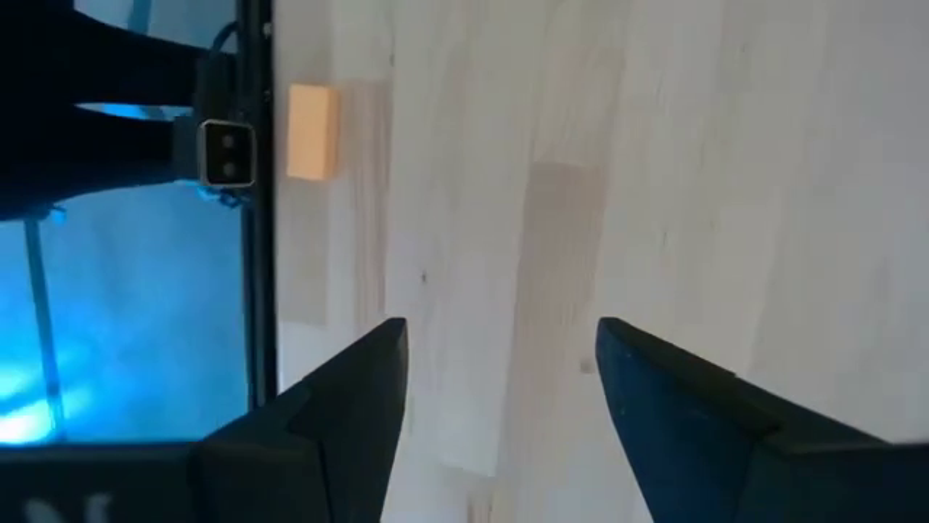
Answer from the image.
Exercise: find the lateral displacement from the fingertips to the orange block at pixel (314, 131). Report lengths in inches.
left 4.5 inches

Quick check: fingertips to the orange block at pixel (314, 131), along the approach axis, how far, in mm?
~241 millimetres

